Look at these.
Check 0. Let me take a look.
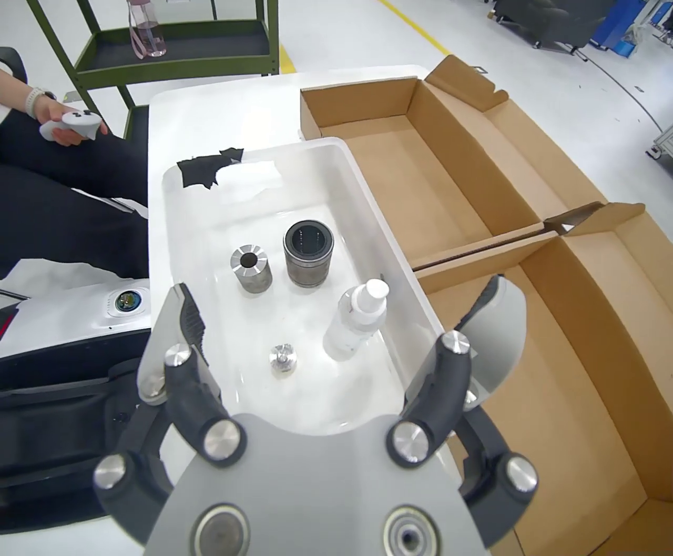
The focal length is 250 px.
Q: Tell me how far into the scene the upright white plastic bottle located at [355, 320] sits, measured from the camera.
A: 189 mm
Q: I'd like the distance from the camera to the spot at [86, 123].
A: 429 mm
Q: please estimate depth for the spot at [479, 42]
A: 2146 mm
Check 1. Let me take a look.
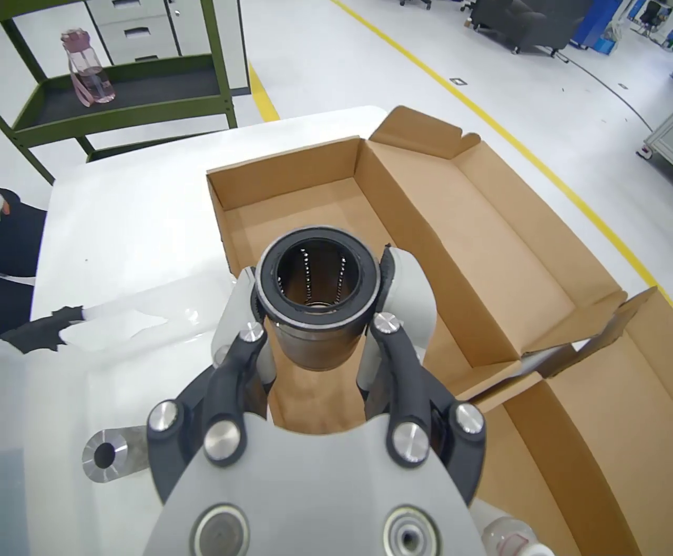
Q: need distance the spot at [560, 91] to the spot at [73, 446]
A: 3401 mm
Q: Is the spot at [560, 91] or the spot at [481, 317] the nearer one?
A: the spot at [481, 317]
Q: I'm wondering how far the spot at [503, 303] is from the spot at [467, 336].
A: 49 mm
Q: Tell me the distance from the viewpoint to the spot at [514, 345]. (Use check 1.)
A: 211 mm
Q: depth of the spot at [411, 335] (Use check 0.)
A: 227 mm
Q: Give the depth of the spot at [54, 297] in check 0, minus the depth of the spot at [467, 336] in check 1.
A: 254 mm
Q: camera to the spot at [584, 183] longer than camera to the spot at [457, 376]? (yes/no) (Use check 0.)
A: yes
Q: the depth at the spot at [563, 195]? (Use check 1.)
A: 1327 mm
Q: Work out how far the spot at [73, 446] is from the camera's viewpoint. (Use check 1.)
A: 212 mm
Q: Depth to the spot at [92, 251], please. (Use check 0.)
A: 512 mm
